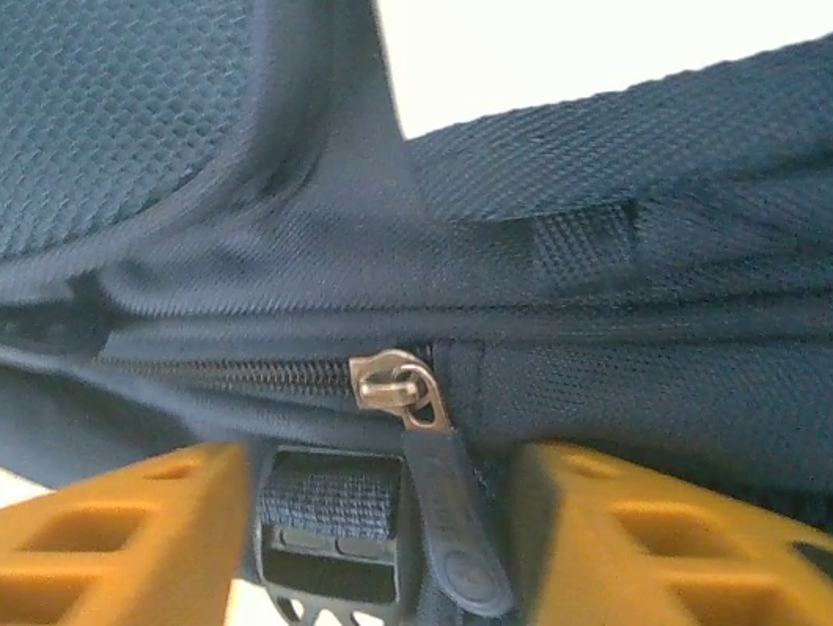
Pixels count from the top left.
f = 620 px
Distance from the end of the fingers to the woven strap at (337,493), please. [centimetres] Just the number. 0.8
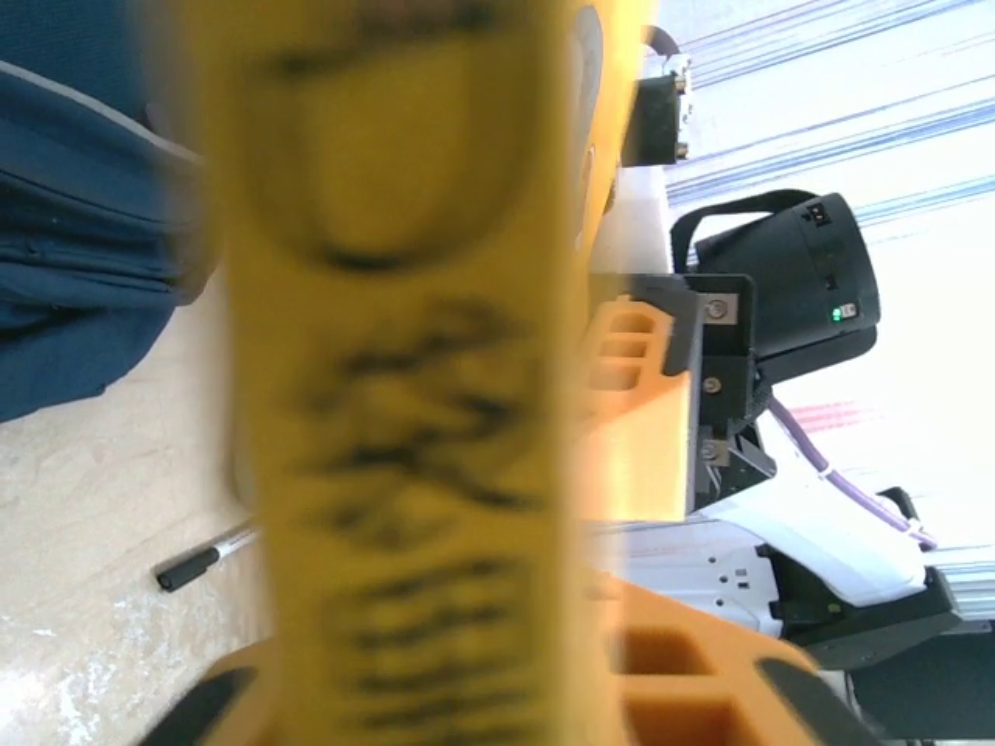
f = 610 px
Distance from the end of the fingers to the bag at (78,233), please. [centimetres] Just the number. 27.6
